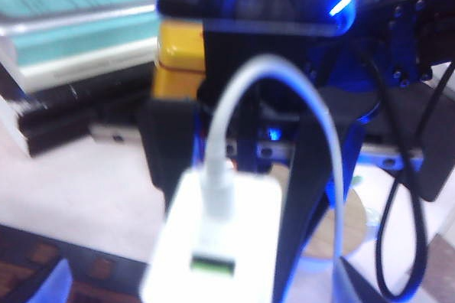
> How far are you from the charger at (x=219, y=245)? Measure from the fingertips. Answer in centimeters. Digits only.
0.7
